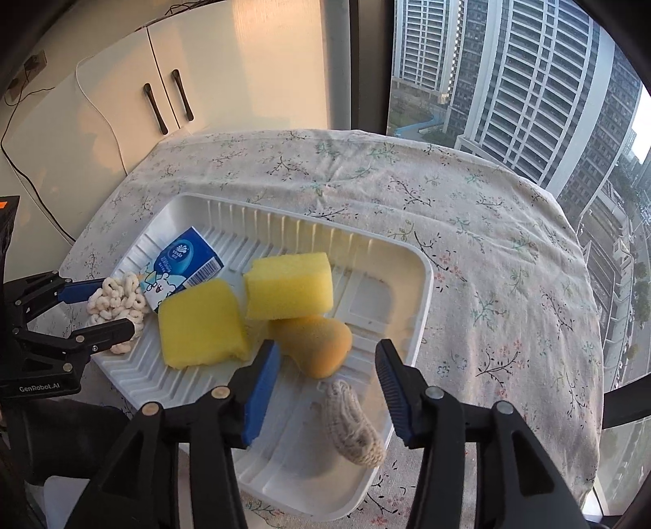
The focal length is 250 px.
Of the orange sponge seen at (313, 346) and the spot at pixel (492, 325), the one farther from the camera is the spot at pixel (492, 325).
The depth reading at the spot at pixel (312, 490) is 12.3 centimetres.
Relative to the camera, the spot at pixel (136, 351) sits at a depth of 17.4 centimetres.
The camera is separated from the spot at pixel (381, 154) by 29.5 centimetres.
